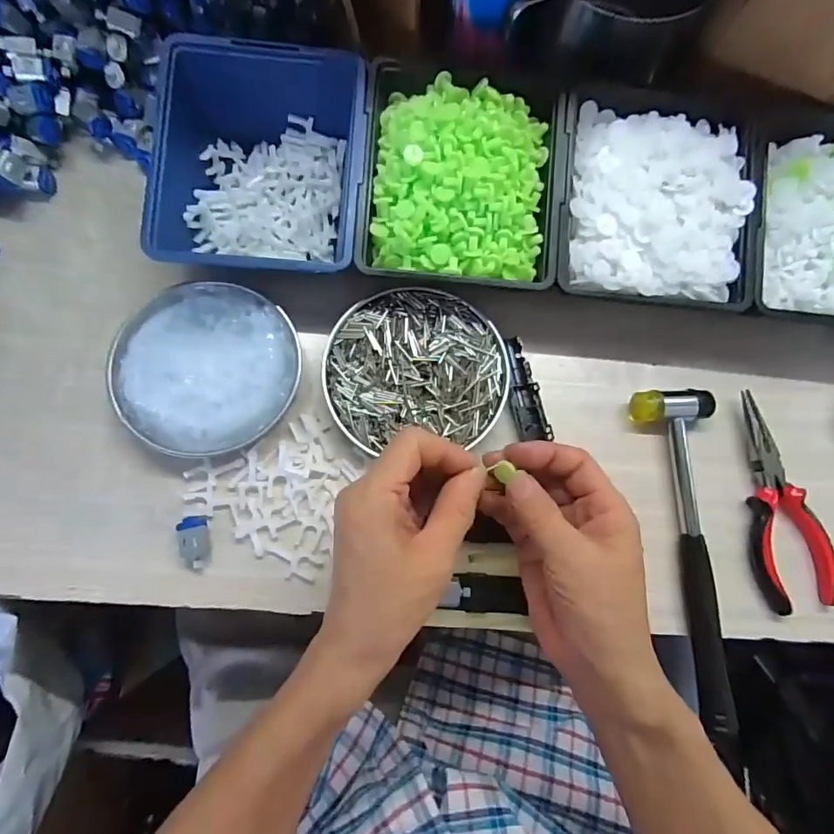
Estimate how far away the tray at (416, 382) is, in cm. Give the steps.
Opposite edges: (321, 371), (509, 371)
Real span across the view ~ 14.0 cm
Span in pixels = 509 - 321 = 188 px
Focal length ~ 490 px
Depth = focal length * real span / span in pixels = 490 * 14.0 / 188 = 36.5 cm
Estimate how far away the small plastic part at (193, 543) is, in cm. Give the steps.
Opposite edges: (191, 515), (196, 572)
Real span across the view ~ 3.9 cm
Span in pixels = sqrt((196 - 191)**2 + (572 - 515)**2) = 57 px
Depth = focal length * real span / span in pixels = 490 * 3.9 / 57 = 33.5 cm
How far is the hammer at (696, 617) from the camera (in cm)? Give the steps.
Opposite edges: (704, 389), (740, 788)
Real span across the view ~ 28.8 cm
Span in pixels = sqrt((740 - 704)**2 + (788 - 389)**2) = 401 px
Depth = focal length * real span / span in pixels = 490 * 28.8 / 401 = 35.2 cm
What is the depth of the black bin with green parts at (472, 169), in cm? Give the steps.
Opposite edges: (458, 74), (458, 281)
Real span across the view ~ 15.2 cm
Span in pixels = 281 - 74 = 207 px
Depth = focal length * real span / span in pixels = 490 * 15.2 / 207 = 36.0 cm
